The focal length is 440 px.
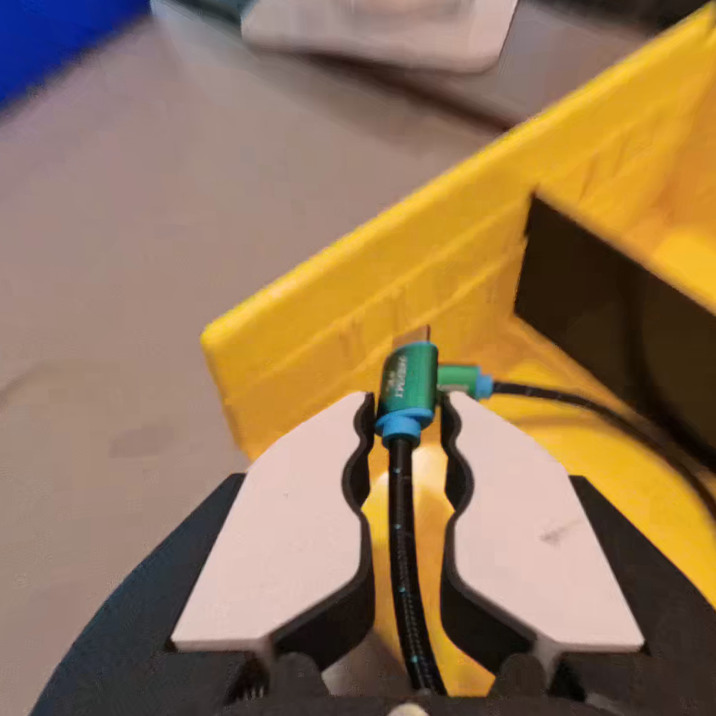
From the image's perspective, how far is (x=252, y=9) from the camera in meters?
0.456

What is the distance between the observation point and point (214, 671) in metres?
0.056

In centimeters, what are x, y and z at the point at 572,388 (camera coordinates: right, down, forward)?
(11.0, 1.6, 21.2)

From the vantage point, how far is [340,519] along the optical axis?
0.080 metres

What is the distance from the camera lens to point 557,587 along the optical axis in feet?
0.205

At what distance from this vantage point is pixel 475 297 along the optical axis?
0.203 metres

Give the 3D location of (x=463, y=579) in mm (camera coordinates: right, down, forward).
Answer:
(17, 36, 66)

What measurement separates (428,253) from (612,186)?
0.124m

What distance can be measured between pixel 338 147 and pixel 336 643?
0.339 meters

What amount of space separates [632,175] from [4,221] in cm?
38.9

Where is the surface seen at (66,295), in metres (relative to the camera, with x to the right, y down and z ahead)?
(-0.171, -0.033, 0.297)

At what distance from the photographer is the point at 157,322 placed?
0.908 feet

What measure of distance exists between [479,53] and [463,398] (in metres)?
0.372

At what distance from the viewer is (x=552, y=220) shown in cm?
17.9

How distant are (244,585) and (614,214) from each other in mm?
262

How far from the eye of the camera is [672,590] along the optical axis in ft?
0.197

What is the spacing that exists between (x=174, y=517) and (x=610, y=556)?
0.197m

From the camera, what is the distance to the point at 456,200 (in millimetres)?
160
